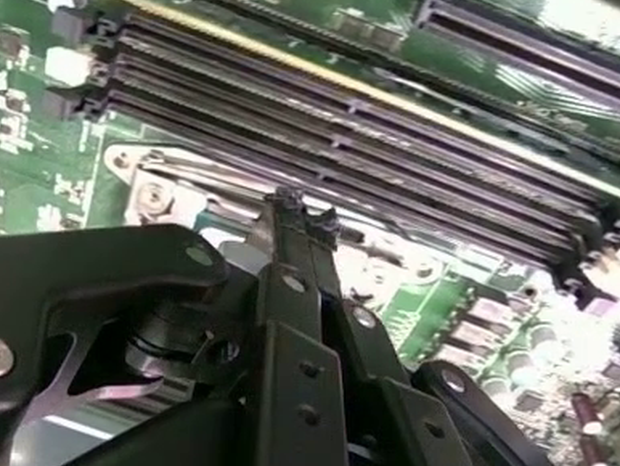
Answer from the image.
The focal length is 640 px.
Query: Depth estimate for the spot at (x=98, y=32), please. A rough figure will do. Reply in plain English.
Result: The distance between the lens and the spot at (x=98, y=32) is 15 cm.
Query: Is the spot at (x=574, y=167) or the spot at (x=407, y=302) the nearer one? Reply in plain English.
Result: In the depth comparison of the spot at (x=574, y=167) and the spot at (x=407, y=302), the closer one is the spot at (x=574, y=167).
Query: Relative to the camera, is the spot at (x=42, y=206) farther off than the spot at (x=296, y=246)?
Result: Yep.
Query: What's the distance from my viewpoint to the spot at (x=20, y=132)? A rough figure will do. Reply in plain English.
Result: The z-distance from the camera to the spot at (x=20, y=132) is 18 cm.
